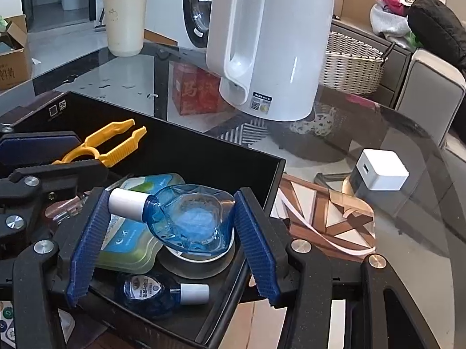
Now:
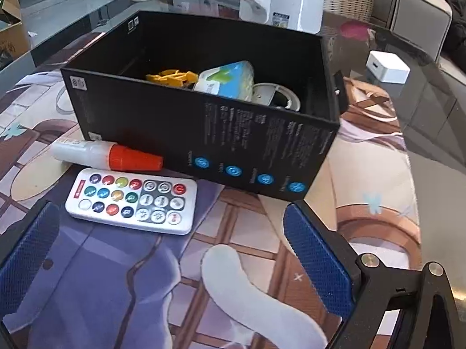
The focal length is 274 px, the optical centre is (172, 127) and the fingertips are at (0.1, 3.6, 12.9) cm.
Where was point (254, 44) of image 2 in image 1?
[190, 157]
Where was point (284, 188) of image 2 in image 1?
out of view
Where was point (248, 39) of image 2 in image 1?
[183, 150]
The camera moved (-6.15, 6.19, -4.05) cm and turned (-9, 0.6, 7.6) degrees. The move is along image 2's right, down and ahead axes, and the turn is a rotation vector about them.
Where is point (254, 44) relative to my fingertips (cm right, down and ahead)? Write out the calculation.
Same point in image 1: (190, 157)
Lens distortion: too large to triangulate
Depth ≈ 22.4 cm
Right of the camera ≈ 7.2 cm
Down from the camera ≈ -7.2 cm
Offset = (right, down, depth) - fingertips = (7.2, -7.2, 22.4) - (0.1, 3.6, 12.9) = (7.1, -10.8, 9.5) cm
Would the fingertips close on that exact spot? no
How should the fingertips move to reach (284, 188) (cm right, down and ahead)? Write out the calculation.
Same point in image 1: out of view, so can't triangulate
Depth ≈ 16.3 cm
Right of the camera ≈ 7.2 cm
Down from the camera ≈ 4.0 cm
Offset = (right, down, depth) - fingertips = (7.2, 4.0, 16.3) - (0.1, 3.6, 12.9) = (7.1, 0.4, 3.4) cm
Would the fingertips close on that exact spot? no
